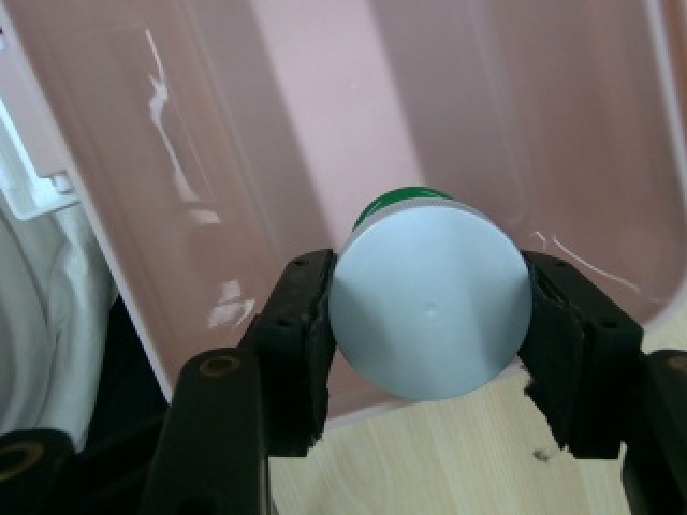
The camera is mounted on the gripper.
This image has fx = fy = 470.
Would the flat silver cap at pixel column 428, row 299 be farther from the viewpoint than the point at column 434, row 413? Write 1 for yes and 0 for no.

0

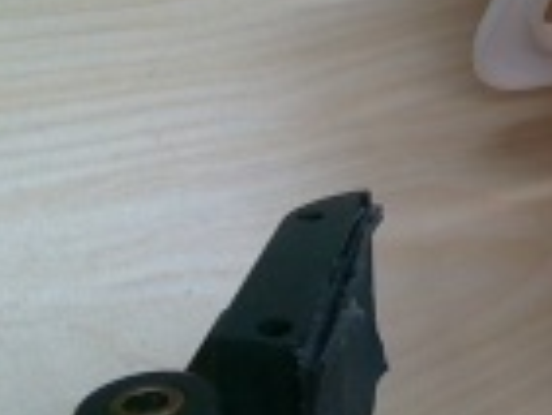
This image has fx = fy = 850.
Would the point at column 264, row 138 be farther from the viewpoint than the point at column 76, row 393? Write 1 for yes and 0 for no.

1

